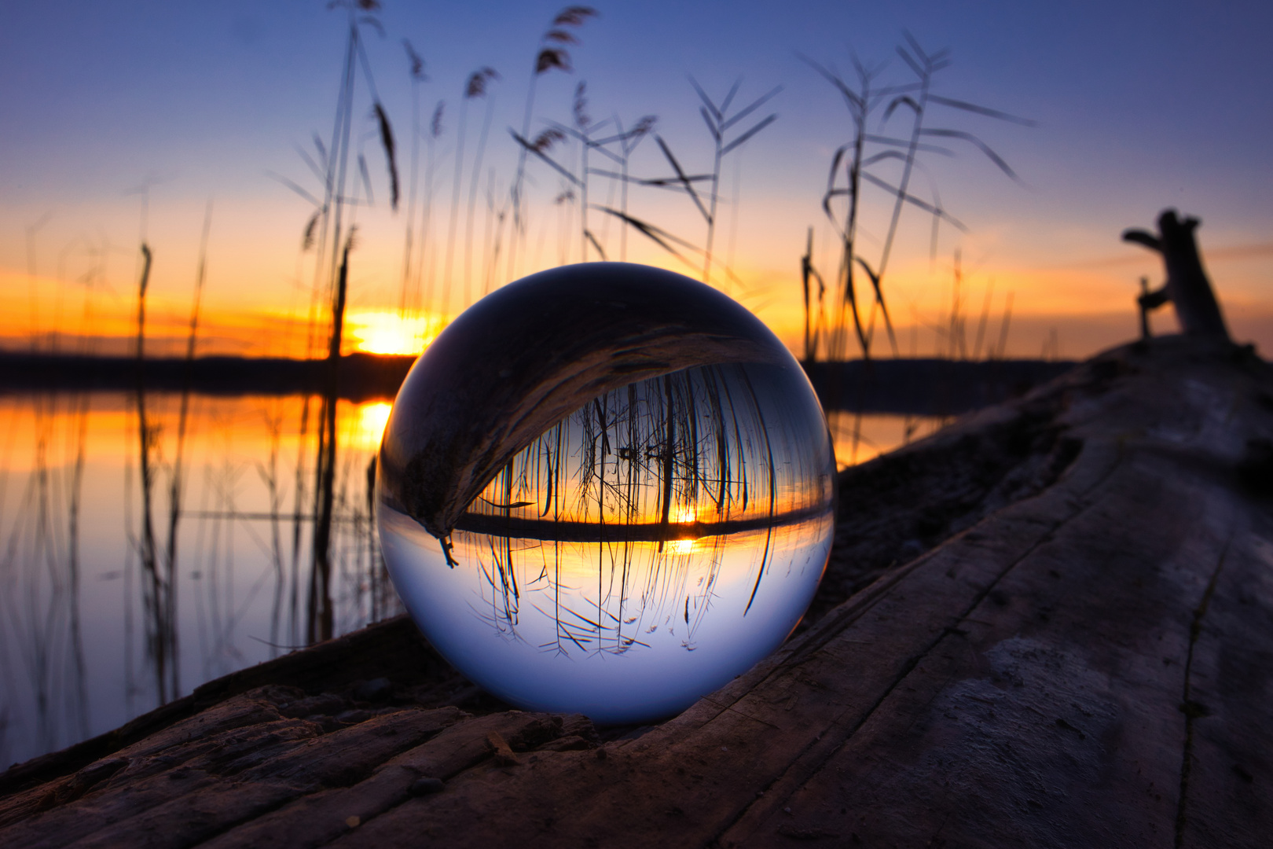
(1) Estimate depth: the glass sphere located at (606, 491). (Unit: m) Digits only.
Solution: 0.134
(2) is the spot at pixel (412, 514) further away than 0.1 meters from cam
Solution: yes
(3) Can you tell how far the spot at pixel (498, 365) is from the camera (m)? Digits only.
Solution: 0.143
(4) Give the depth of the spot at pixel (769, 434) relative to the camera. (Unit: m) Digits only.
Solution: 0.143
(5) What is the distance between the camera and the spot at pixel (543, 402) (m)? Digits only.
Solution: 0.138
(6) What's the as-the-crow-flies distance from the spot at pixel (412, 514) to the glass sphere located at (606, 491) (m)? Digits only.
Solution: 0.037
